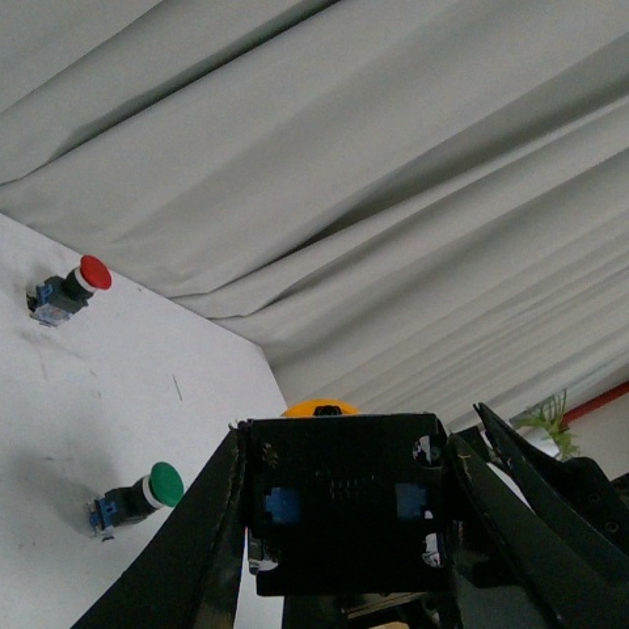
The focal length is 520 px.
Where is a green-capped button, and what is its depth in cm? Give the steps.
Position in the image: (165, 481)
Opposite edges: (154, 495), (178, 472)
Span in the image = √((178 − 154)² + (495 − 472)²) = 33 px
True span ≈ 2.8 cm
Depth = focal length × true span / span in the image = 520 × 2.8 / 33 = 44.1 cm
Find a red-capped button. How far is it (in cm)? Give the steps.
Position in the image: (96, 274)
Opposite edges: (81, 258), (109, 286)
Span in the image = √((109 − 81)² + (286 − 258)²) = 40 px
True span ≈ 3.8 cm
Depth = focal length × true span / span in the image = 520 × 3.8 / 40 = 49.4 cm
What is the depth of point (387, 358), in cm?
117.4
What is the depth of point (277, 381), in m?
1.095
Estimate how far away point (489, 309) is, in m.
1.172
